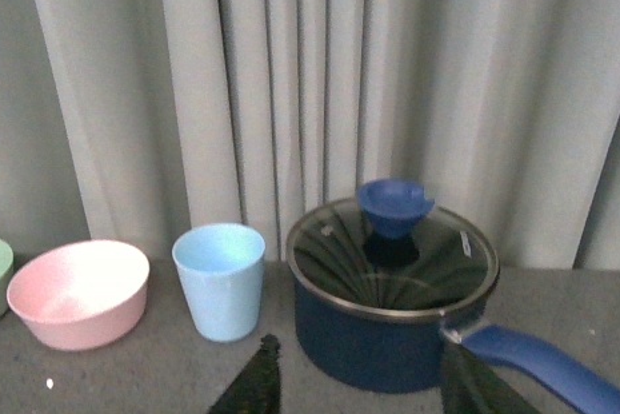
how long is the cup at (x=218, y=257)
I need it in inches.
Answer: 4.2
